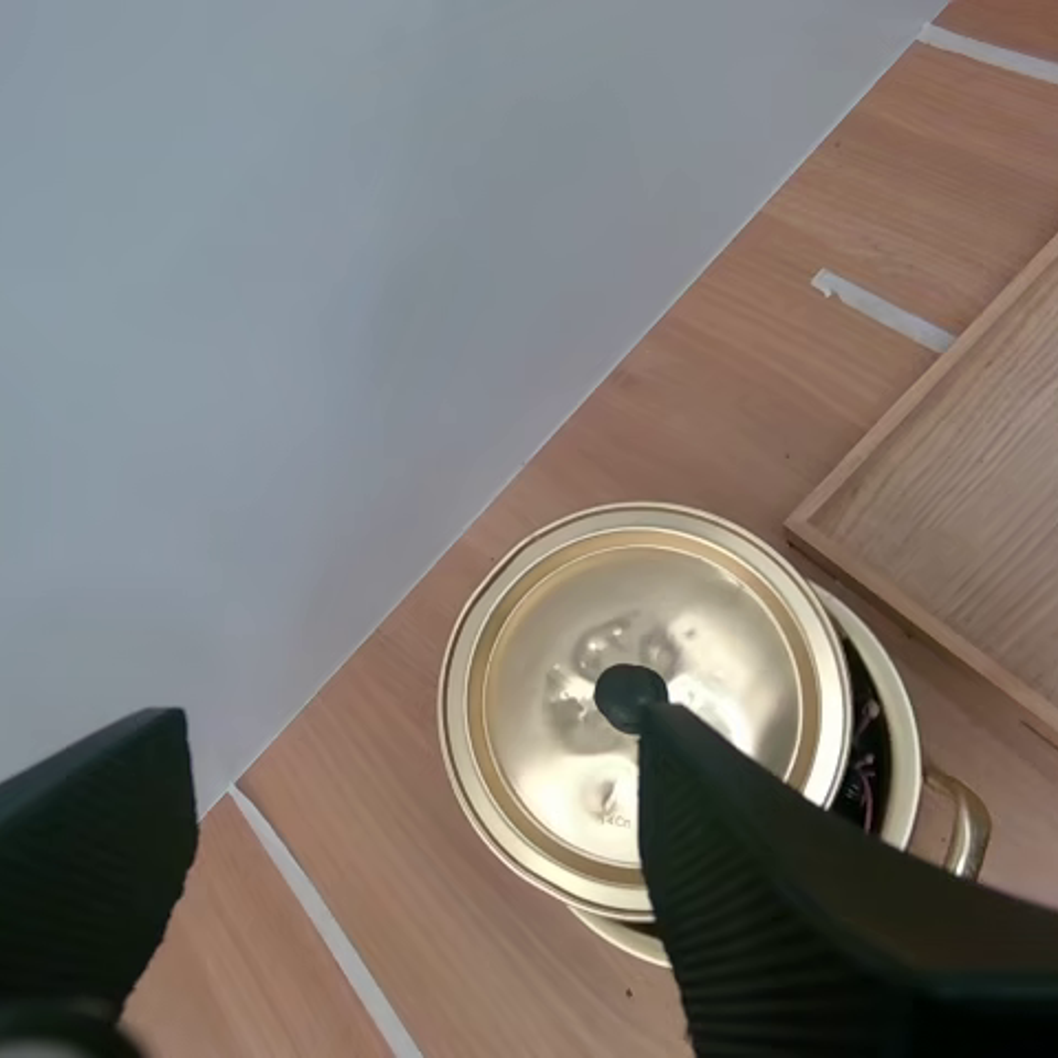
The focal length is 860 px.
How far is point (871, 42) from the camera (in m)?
0.49
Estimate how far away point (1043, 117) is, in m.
0.46
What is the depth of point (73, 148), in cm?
25.5
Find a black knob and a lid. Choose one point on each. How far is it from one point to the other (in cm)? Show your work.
Black knob: at (618, 706), depth ≈ 34.5 cm
Lid: at (668, 589), depth ≈ 37.7 cm
Gap across the image ≈ 5.1 cm
Depth gap = 37.7 − 34.5 = 3.2 cm
Total distance = √(gap across the image² + depth gap²) = √(5.1² + 3.2²) = 6.0 cm
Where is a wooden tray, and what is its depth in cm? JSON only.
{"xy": [1010, 512], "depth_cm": 39.2}
